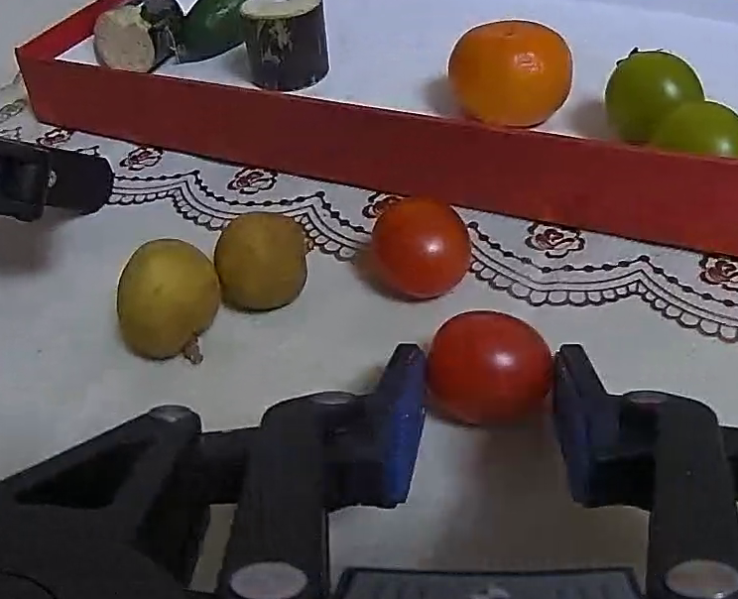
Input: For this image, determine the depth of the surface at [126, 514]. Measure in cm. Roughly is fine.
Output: 7
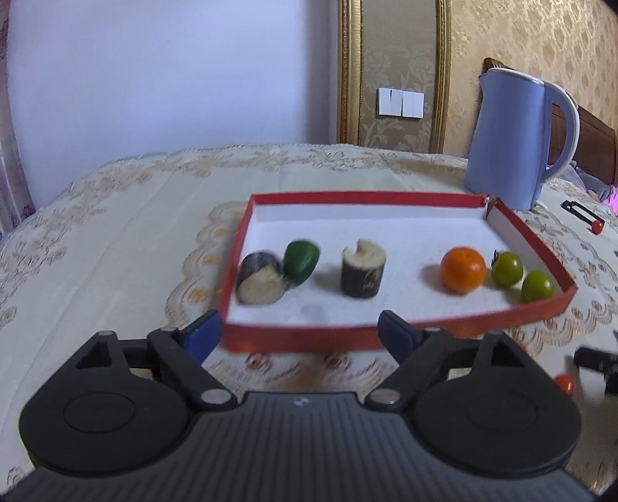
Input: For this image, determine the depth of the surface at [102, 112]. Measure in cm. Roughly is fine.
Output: 70
